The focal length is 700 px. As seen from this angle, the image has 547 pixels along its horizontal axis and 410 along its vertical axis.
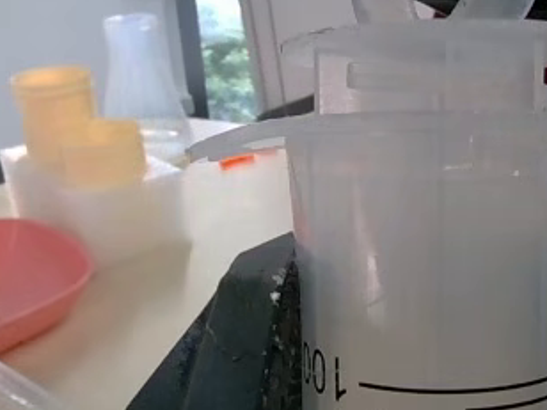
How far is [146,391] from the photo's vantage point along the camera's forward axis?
0.07 meters

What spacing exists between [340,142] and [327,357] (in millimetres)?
25

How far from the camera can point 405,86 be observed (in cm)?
7.8

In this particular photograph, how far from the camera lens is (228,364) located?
2.75 inches

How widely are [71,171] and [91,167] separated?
13 millimetres

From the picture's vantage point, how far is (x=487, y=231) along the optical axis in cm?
7.5

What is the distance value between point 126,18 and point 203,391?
59.6cm

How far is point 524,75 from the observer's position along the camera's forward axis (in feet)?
0.25

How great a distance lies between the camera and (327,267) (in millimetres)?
82

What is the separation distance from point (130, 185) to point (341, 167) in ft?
1.44

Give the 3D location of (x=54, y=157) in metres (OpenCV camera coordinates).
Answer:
(-0.147, -0.033, 0.497)

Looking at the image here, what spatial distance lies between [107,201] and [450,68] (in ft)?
1.45

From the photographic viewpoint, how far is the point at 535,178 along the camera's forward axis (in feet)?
0.25

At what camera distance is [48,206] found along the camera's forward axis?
0.50 m

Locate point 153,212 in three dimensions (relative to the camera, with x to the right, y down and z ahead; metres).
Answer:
(-0.085, 0.005, 0.522)

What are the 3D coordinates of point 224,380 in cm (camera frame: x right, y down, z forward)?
(-0.4, 1.7, 6.8)

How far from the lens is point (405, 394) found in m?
0.08

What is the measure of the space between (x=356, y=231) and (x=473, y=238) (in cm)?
1.3
